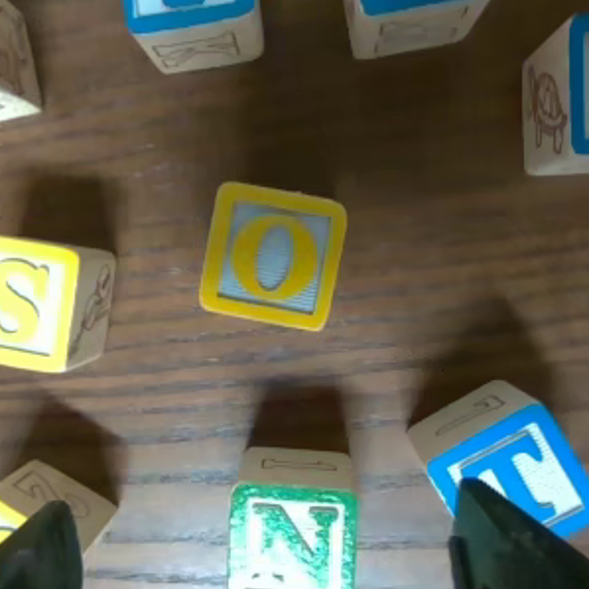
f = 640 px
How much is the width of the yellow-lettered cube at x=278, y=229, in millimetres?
~30 mm
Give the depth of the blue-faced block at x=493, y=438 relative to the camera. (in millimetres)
~142 mm
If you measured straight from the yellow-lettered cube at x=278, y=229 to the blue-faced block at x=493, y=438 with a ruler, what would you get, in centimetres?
~6.7 cm
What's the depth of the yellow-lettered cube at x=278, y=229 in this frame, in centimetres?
~14.4 cm
